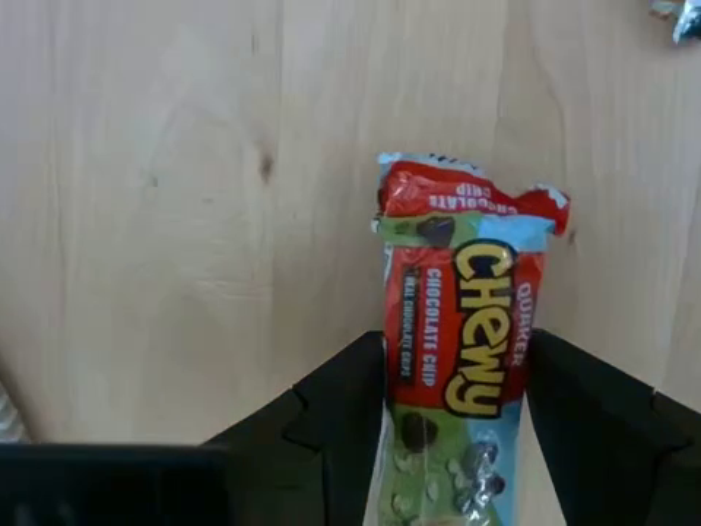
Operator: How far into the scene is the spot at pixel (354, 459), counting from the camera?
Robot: 3.0 inches
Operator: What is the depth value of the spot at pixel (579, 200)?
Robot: 4.3 inches
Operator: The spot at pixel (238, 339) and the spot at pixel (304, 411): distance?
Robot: 2.2 inches
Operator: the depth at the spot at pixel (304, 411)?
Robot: 2.7 inches
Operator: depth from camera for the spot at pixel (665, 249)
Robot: 4.4 inches
